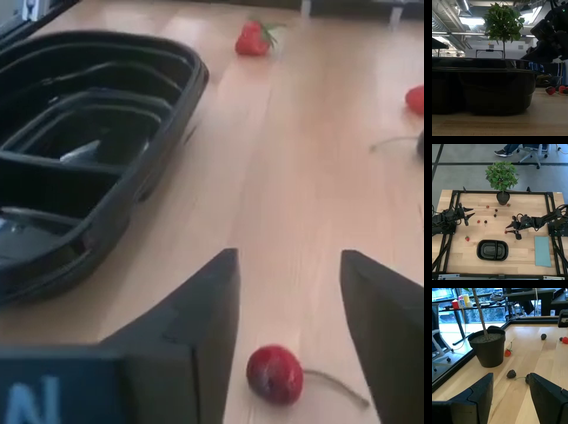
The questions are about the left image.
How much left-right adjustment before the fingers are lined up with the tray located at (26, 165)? Should be 13.3 cm to the left.
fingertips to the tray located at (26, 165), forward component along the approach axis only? Estimated 10.8 cm.
